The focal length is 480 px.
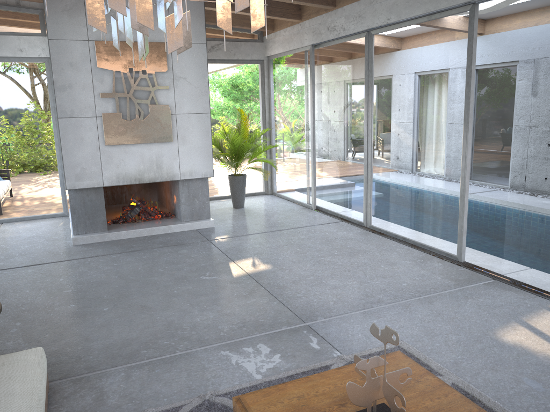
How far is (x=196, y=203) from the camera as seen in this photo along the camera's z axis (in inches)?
285

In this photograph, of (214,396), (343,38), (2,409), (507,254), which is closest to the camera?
(2,409)

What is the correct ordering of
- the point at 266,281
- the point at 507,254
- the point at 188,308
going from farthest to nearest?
the point at 507,254 > the point at 266,281 > the point at 188,308

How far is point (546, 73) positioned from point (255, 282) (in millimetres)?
7008

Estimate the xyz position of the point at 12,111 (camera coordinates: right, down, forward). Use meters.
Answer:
(-4.30, -1.54, 7.79)

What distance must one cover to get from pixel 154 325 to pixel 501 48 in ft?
28.5

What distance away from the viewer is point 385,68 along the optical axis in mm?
6187

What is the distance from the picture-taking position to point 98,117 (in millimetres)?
6341

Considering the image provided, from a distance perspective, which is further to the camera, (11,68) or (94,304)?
(11,68)

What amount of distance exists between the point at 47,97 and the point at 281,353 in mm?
6567

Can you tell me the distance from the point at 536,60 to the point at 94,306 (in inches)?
336

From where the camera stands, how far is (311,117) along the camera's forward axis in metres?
7.96

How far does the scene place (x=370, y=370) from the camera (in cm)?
213

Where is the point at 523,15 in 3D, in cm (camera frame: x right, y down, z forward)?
(467, -359, 895)

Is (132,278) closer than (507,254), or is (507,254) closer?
(132,278)

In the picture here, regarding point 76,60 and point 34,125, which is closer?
point 76,60

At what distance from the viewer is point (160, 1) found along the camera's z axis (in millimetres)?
1290

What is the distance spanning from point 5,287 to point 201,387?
3.03m

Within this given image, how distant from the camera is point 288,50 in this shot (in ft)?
27.4

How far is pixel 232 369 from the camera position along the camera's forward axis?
3.30 m

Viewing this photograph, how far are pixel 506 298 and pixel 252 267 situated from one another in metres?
2.59

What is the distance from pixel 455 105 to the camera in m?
5.17

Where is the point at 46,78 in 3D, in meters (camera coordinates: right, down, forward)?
(-3.77, -2.12, 7.88)
